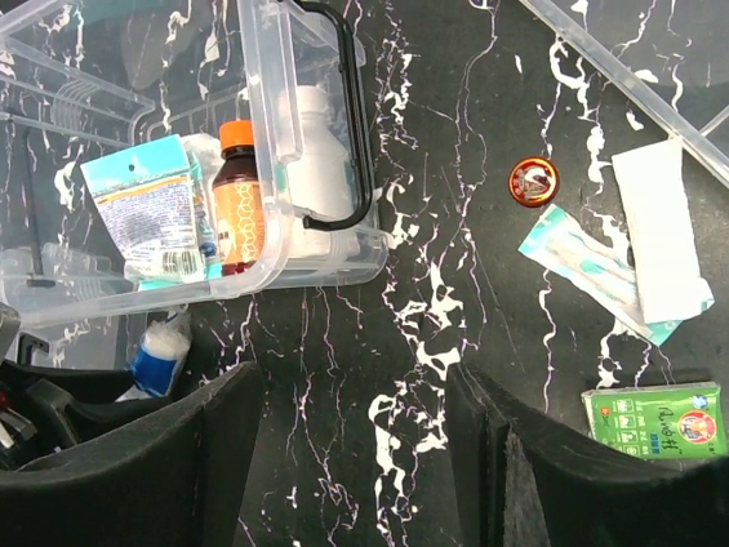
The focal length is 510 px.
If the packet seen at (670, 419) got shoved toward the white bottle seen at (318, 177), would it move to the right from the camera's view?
no
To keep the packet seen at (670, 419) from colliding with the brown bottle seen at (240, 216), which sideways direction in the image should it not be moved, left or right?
left
